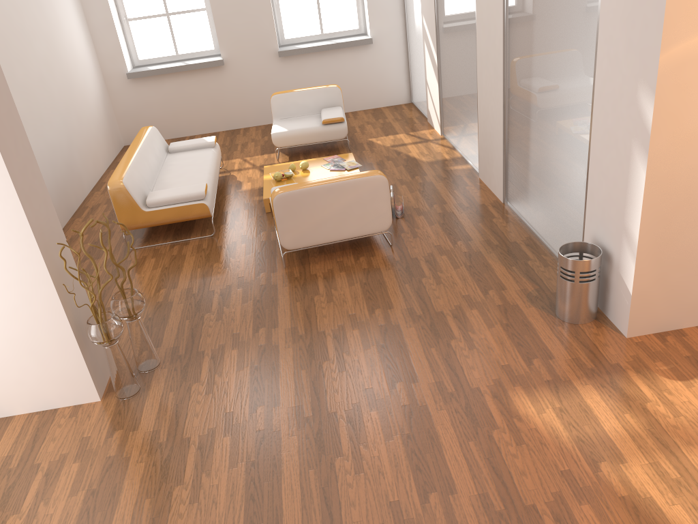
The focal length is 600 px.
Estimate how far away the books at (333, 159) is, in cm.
664.4
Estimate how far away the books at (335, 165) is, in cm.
649.3
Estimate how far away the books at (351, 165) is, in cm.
639.4
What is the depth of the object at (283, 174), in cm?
629.6
